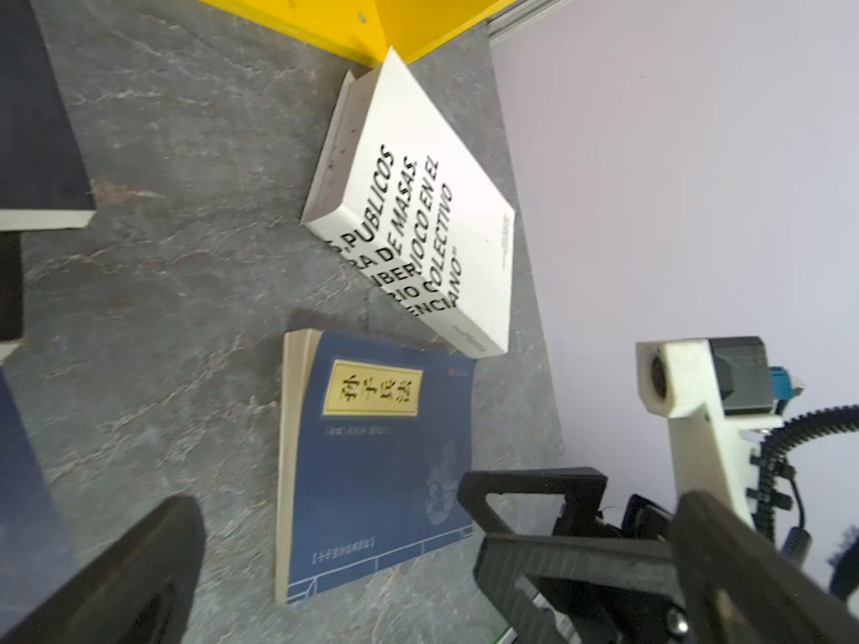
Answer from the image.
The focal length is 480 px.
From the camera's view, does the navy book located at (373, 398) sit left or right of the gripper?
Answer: left
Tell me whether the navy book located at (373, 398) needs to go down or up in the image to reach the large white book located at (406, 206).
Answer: up
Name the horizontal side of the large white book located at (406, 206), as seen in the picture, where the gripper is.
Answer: right
